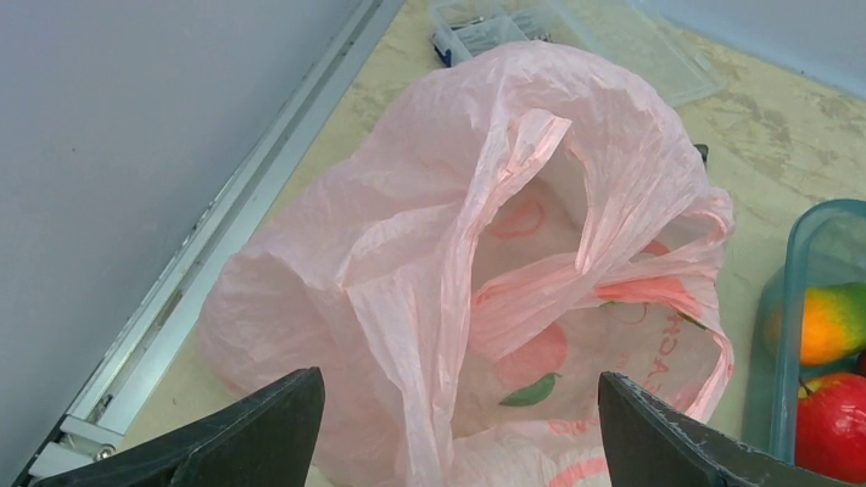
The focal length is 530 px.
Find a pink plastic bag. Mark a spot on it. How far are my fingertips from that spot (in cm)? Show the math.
Where the fingertips would meet: pixel (458, 383), depth ≈ 14.8 cm
Pink plastic bag: pixel (430, 304), depth ≈ 19.6 cm
Ahead = object depth - fingertip depth = 19.6 - 14.8 = 4.8 cm
Right of the fingertips ≈ -1.3 cm
Down from the fingertips ≈ -2.1 cm
Straight-line distance = √(ahead² + right² + down²) = √(4.8² + (-1.3)² + (-2.1)²) = 5.4 cm
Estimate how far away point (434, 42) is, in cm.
52.6
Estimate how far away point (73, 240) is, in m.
0.33
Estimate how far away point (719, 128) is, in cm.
55.8
